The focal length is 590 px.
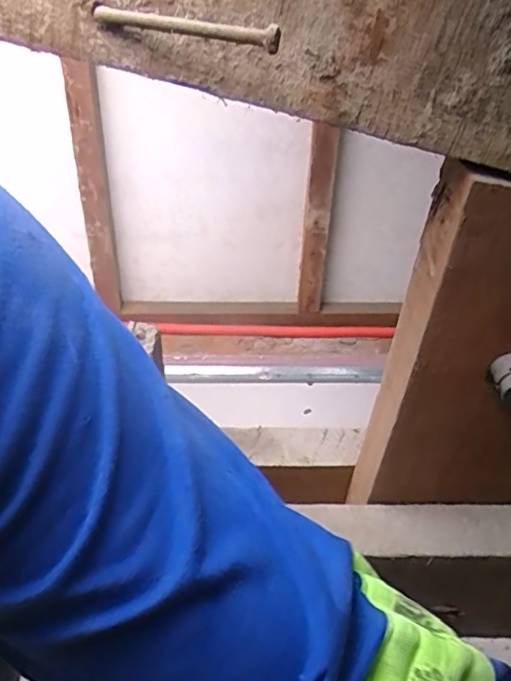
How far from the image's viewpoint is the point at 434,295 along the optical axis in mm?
320

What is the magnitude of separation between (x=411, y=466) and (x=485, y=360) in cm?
10.2

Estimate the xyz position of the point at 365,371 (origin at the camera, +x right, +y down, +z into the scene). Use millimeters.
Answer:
(235, 66, 1262)

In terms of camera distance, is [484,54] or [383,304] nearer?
[484,54]

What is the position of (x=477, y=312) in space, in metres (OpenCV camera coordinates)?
(0.123, -0.016, 0.325)

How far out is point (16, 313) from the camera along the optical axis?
0.145m

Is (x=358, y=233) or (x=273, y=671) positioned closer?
(x=273, y=671)

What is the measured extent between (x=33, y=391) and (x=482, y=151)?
221 millimetres

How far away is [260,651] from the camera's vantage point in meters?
0.168

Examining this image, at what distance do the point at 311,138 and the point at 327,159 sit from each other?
0.160 feet

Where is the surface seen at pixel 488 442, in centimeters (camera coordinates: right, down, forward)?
(15.4, 6.7, 39.1)

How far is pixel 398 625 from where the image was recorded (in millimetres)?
189

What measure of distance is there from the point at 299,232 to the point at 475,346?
2.846 feet

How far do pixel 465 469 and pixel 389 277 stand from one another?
34.33 inches

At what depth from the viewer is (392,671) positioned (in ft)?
0.604

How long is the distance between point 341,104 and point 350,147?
874mm

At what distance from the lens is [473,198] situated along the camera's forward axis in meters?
0.274

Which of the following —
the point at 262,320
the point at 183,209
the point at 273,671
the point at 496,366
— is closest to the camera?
the point at 273,671

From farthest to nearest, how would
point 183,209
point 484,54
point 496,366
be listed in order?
1. point 183,209
2. point 496,366
3. point 484,54

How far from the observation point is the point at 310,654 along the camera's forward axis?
0.172 meters

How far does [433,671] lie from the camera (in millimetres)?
187

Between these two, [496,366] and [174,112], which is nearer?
[496,366]

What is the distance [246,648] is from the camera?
6.61 inches
